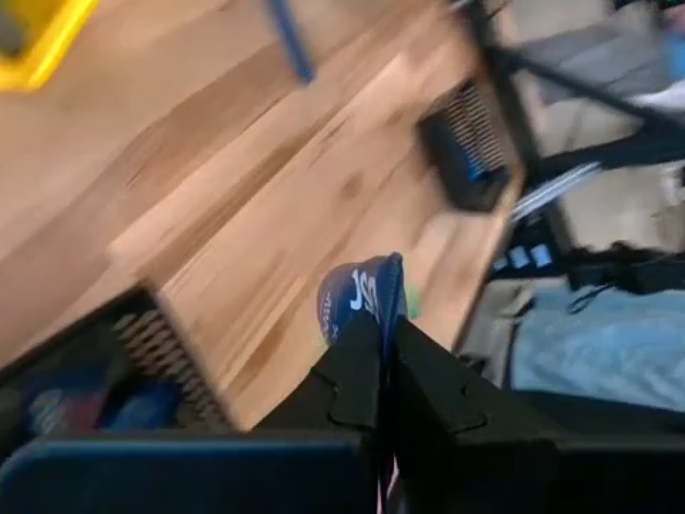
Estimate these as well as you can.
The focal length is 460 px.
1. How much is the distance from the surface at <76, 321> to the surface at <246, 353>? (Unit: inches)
About 5in.
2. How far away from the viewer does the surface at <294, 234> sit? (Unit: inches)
About 16in.
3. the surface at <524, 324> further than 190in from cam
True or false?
False.
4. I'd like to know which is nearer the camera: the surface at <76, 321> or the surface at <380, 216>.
The surface at <76, 321>.
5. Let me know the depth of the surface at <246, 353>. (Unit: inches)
About 14in.
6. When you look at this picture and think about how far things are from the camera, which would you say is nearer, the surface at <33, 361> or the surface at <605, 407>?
The surface at <33, 361>.
